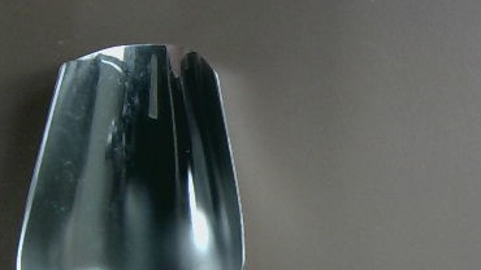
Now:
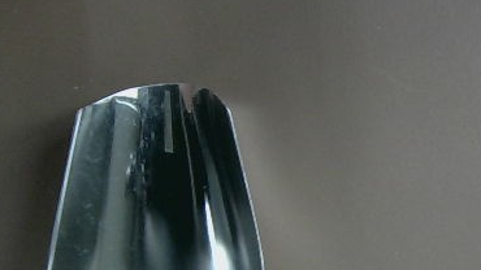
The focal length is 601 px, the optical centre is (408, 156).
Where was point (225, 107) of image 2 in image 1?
[213, 71]
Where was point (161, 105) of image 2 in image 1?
[147, 66]
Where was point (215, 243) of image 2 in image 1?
[195, 209]
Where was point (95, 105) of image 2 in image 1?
[79, 61]
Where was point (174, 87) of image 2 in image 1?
[162, 48]
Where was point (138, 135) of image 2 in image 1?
[122, 95]
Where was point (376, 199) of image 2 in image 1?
[360, 174]
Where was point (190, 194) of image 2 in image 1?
[172, 158]
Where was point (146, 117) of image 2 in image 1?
[131, 77]
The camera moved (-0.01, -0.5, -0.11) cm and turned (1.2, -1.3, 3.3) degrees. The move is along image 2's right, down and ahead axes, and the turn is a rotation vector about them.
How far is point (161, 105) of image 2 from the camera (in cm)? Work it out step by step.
Same point in image 1: (147, 66)
Lens distortion: small
Without the rotation = (147, 66) rotated by (-1.2, 1.3, -3.3) degrees = (159, 94)
Disparity in y = 94 − 105 = -11 px
Pixels from centre = 94 − 156 = -62 px
Depth = (focal length × move down − pixels from centre × move ahead) / disparity = (601 × (-0.5) − (-62) × (-0.11)) / (-11) = (-300.5 − 6.82) / (-11) = -307.32 / (-11) = 27.9 cm
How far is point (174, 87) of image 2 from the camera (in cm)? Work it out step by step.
Same point in image 1: (162, 48)
Lens distortion: small
Without the rotation = (162, 48) rotated by (-1.2, 1.3, -3.3) degrees = (173, 76)
Disparity in y = 76 − 87 = -11 px
Pixels from centre = 76 − 156 = -80 px
Depth = (focal length × move down − pixels from centre × move ahead) / disparity = (601 × (-0.5) − (-80) × (-0.11)) / (-11) = (-300.5 − 8.8) / (-11) = -309.3 / (-11) = 28.1 cm
